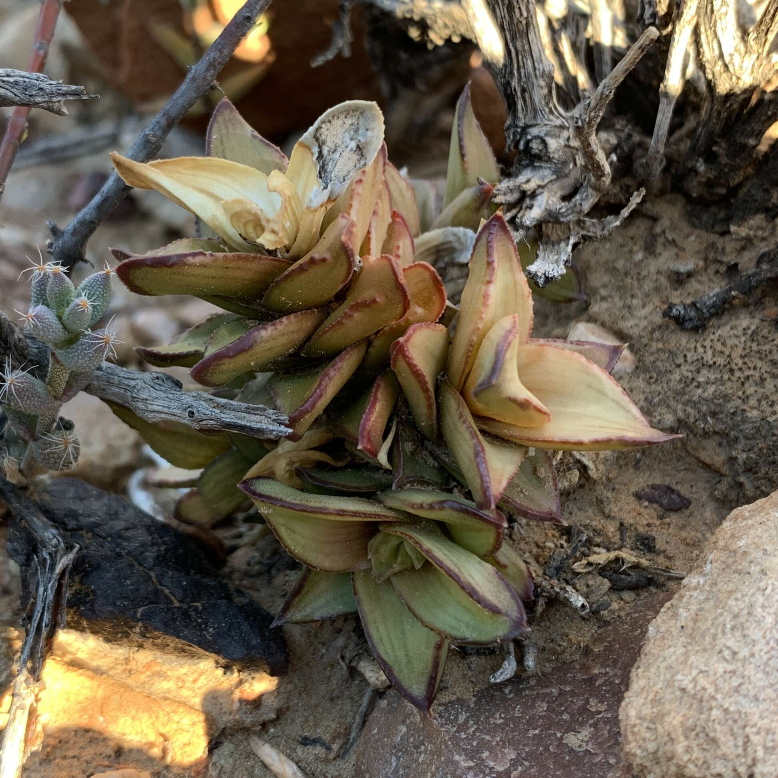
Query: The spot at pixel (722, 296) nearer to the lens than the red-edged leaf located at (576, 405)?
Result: no
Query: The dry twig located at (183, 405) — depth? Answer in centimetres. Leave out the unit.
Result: 22.0
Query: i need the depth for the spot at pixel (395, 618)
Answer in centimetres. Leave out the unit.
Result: 22.3
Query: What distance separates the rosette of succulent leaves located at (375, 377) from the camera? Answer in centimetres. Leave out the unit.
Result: 22.9
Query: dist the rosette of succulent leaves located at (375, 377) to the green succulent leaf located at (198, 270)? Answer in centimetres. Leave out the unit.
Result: 4.1
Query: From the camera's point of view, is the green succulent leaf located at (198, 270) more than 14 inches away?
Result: no
